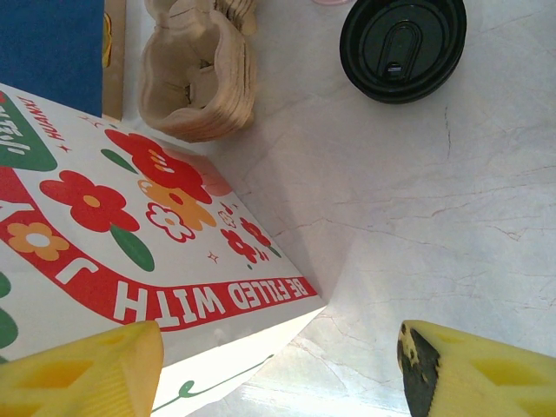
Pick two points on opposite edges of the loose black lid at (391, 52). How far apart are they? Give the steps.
True size ~ 8.9 cm
Edge pixels: (340, 52), (461, 52)
Size in the image = 461 - 340 = 121 px
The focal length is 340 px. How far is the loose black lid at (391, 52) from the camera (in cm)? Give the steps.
Depth = focal length * true size / size in the image = 340 * 8.9 / 121 = 25.0 cm
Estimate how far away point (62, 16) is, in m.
0.491
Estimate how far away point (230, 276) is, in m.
0.205
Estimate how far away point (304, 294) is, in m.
0.278
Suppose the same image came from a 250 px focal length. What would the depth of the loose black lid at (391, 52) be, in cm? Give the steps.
Depth = focal length * true size / size in the image = 250 * 8.9 / 121 = 18.4 cm
